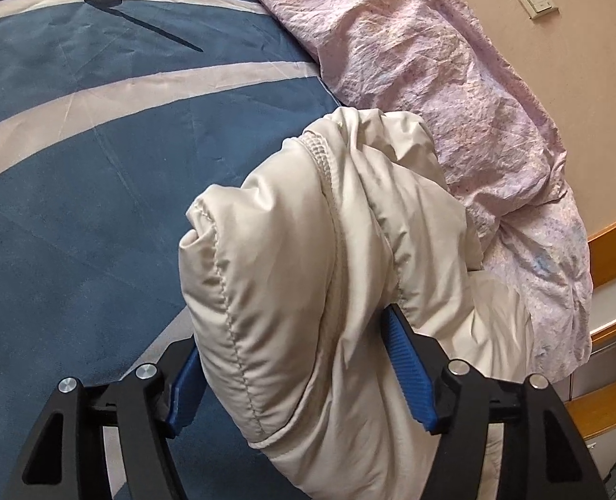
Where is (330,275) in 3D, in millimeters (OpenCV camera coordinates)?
(8, 8, 98)

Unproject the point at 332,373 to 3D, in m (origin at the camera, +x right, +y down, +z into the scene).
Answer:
(0.009, 0.043, 0.096)

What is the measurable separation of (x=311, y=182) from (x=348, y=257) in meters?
0.030

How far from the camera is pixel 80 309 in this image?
0.087 metres

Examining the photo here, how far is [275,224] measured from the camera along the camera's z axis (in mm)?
83

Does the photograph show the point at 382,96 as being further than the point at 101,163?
Yes

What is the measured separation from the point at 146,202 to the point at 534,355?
0.729 metres

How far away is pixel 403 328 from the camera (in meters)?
0.099

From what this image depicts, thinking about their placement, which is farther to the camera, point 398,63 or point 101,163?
point 398,63

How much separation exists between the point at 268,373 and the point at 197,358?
0.026m

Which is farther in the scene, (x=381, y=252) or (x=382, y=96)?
(x=382, y=96)

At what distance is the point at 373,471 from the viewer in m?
0.090

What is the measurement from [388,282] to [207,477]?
12.1 centimetres

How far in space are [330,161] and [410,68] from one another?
13.28 inches

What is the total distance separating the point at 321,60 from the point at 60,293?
0.408 metres

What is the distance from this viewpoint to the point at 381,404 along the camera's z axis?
10.2 cm

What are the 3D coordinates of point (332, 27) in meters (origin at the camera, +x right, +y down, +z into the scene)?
(0.035, -0.303, 0.315)

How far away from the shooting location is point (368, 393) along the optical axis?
10.1 cm

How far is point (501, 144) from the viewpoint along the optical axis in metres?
0.376

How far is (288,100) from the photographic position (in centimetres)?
27.3

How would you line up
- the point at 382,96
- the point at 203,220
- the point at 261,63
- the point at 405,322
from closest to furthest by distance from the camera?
the point at 203,220 → the point at 405,322 → the point at 261,63 → the point at 382,96

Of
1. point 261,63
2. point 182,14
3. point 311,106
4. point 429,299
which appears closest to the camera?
point 429,299

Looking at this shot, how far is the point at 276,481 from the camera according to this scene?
11.9cm
